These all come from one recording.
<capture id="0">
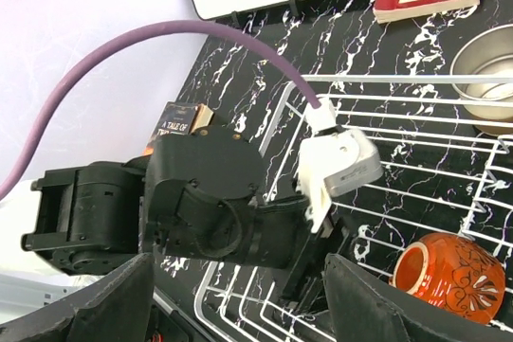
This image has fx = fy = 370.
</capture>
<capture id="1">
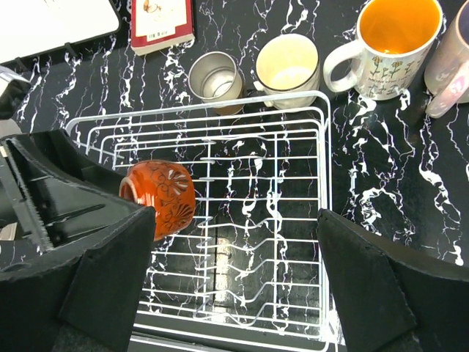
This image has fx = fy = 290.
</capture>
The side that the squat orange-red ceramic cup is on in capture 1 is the left.
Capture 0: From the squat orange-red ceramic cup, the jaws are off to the left as seen in the photo.
